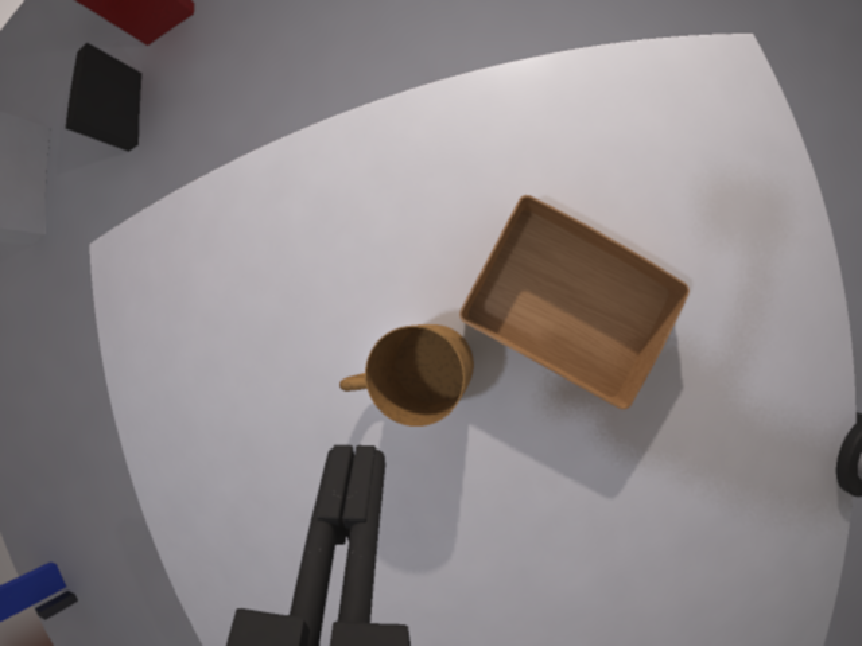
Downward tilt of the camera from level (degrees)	79
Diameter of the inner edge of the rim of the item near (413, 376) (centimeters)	7.2
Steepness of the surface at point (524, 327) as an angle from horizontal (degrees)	0
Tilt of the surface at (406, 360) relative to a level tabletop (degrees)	0
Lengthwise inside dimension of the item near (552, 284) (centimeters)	15.2
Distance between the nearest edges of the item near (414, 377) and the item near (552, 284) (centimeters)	1.3
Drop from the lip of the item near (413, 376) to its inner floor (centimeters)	7.5
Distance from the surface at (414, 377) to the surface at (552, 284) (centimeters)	14.8
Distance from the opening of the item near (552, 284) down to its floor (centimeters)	4.4
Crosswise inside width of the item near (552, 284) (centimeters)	10.9
